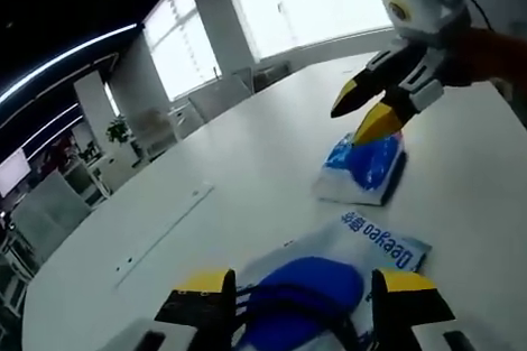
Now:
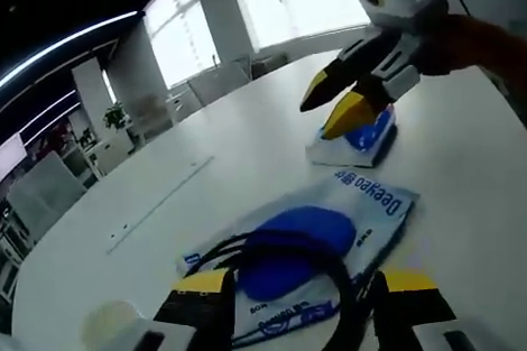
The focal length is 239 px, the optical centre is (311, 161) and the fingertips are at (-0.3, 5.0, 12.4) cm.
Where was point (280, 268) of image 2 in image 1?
[288, 324]
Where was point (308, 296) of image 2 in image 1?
out of view
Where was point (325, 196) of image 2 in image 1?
[332, 244]
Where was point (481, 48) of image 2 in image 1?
[503, 62]
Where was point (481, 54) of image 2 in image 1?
[500, 66]
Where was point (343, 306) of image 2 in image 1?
out of view
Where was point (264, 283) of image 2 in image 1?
[271, 338]
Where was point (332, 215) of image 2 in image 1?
[339, 267]
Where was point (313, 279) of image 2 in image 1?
[320, 335]
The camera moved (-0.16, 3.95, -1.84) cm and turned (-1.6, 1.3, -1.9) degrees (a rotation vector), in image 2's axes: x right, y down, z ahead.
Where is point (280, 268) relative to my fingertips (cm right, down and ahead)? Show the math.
In image 1: (288, 324)
Lens distortion: too large to triangulate
Depth ≈ 18.3 cm
Right of the camera ≈ -2.5 cm
Down from the camera ≈ 8.9 cm
From the fingertips = (right, down, depth) − fingertips = (-2.5, 8.9, 18.3) − (-0.3, 5.0, 12.4) = (-2.2, 3.9, 5.9) cm
If I closed now, would that point be between the fingertips? no
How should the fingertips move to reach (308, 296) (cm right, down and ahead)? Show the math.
In image 1: out of view, so can't triangulate
Depth ≈ 16.1 cm
Right of the camera ≈ -0.2 cm
Down from the camera ≈ 10.3 cm
From the fingertips = (right, down, depth) − fingertips = (-0.2, 10.3, 16.1) − (-0.3, 5.0, 12.4) = (0.1, 5.3, 3.7) cm
If I closed now, would that point be between the fingertips? no
